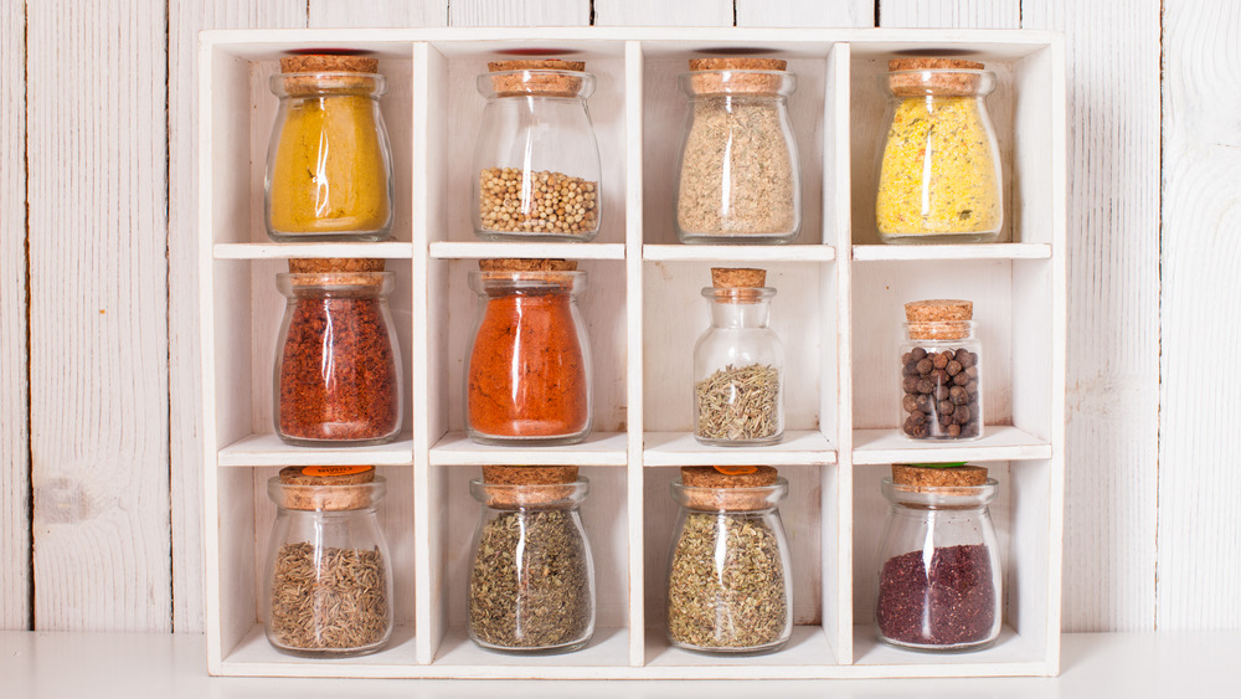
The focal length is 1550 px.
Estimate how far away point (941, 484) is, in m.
0.681
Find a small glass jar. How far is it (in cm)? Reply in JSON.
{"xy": [327, 563], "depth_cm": 67.6}
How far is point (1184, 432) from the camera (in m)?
0.741
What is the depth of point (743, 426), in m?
0.679
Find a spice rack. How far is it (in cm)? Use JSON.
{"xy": [643, 350], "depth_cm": 67.9}
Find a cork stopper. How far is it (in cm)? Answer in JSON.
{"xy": [729, 487], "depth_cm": 67.1}
